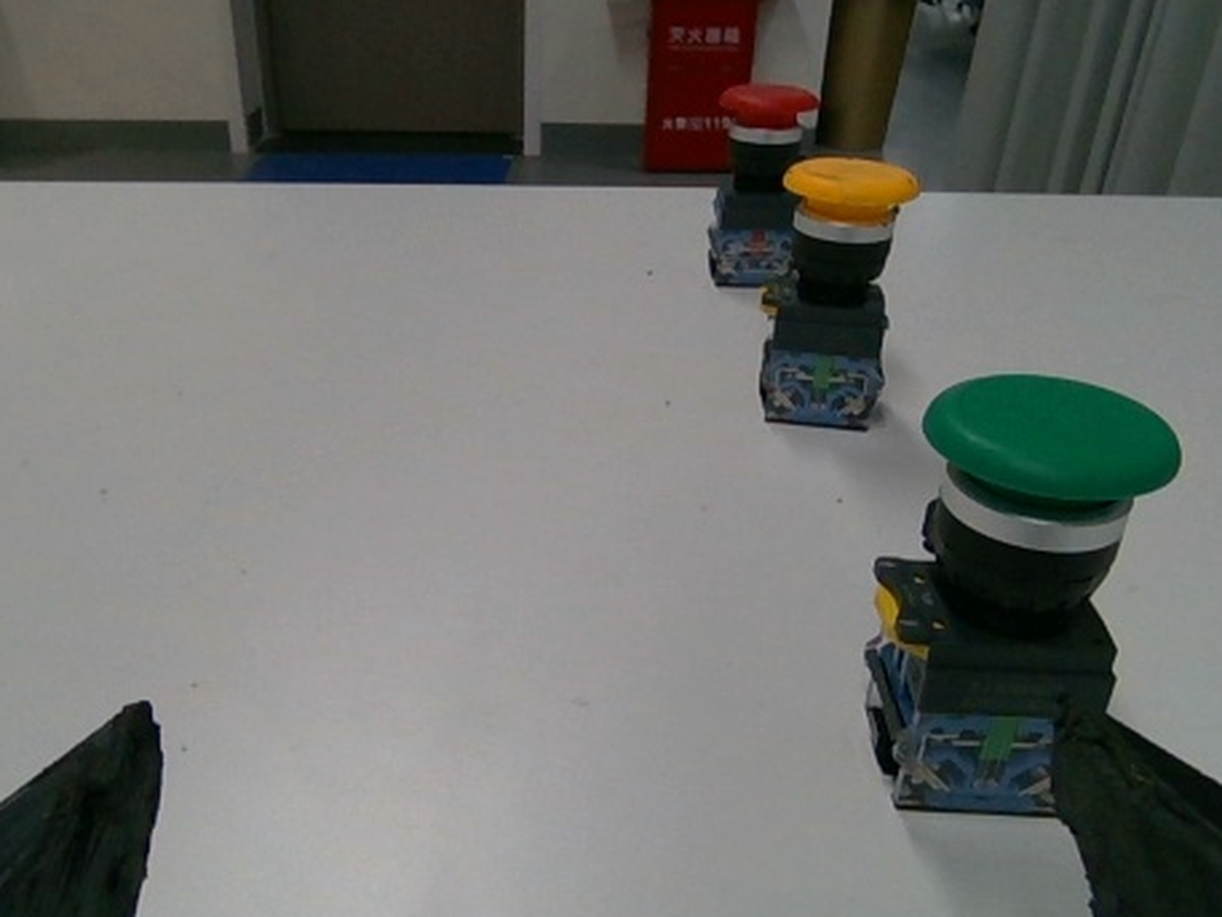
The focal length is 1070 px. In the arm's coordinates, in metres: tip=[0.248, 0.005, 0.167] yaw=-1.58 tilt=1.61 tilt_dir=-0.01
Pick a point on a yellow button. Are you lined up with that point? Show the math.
Yellow button: at (840, 292)
Where the gripper would land if it went straight down: below the image
Gap right in the image ≈ 0.090 m
Gap up in the image ≈ 0.233 m
Image right, in the arm's axes = (cos(yaw), sin(yaw)) = (cos(-1.58), sin(-1.58)) = (-0.009, -1.000)
Image up, in the arm's axes = (-sin(yaw), cos(yaw)) = (1.000, -0.009)
Move = gap right · image right + gap up · image up = 0.090 · (-0.009, -1.000) + 0.233 · (1.000, -0.009) = (0.232, -0.092) m
Goal = tip + move = (0.248, 0.005) + (0.232, -0.092) = (0.480, -0.087) m
Distance to move = √(0.232² + (-0.092)²) = 0.250 m
Lined up (within 0.02 m)? 0.250 ≥ 0.02, so no
